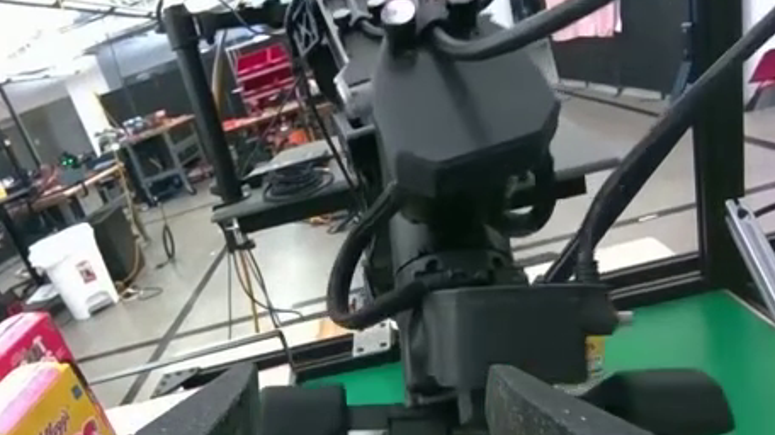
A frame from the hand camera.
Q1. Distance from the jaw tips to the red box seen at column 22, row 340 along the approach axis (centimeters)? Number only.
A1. 24

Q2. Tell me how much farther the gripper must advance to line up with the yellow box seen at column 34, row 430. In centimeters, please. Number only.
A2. 12

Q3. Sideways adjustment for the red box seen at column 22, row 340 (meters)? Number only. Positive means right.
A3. -0.22

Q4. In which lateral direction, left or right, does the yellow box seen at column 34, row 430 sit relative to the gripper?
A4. left

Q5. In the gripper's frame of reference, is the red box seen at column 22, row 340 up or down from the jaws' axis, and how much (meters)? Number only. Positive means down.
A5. 0.10

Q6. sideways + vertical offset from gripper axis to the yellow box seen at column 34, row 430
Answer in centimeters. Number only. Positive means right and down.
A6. -15, 9

